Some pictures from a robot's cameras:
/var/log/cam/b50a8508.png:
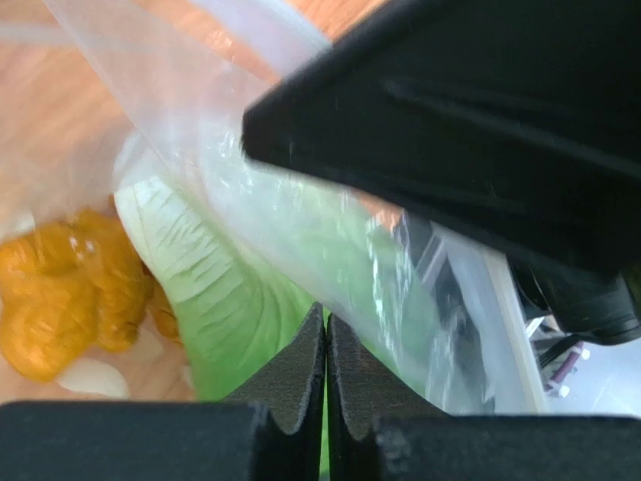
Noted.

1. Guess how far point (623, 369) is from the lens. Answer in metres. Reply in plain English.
I'd say 0.436 m.
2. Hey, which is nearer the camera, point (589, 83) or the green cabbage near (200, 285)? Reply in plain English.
Point (589, 83) sits closer.
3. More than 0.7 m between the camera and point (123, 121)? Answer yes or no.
No.
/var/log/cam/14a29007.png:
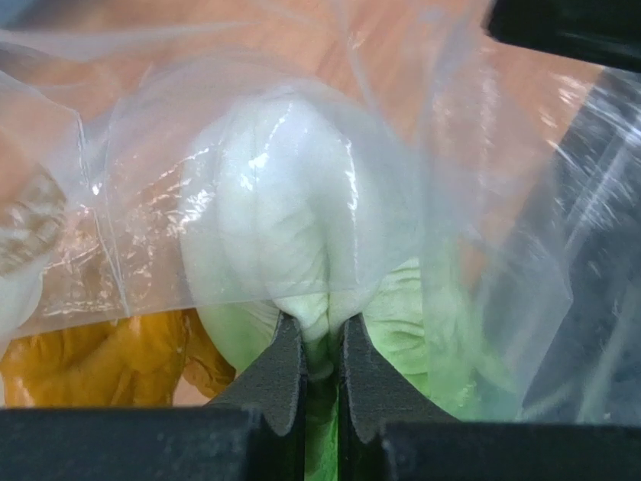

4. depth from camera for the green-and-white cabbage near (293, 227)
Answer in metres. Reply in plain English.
Close to 0.121 m.
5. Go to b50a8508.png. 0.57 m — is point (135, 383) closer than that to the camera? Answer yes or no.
Yes.
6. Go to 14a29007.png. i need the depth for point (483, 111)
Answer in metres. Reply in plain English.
0.345 m or so.
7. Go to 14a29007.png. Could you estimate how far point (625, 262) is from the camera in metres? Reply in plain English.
About 0.329 m from the camera.
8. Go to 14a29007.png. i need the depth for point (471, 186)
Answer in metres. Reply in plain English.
Looks like 0.334 m.
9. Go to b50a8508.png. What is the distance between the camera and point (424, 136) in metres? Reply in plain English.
It's 0.101 m away.
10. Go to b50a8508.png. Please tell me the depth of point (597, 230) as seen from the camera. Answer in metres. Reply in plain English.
That's 0.099 m.
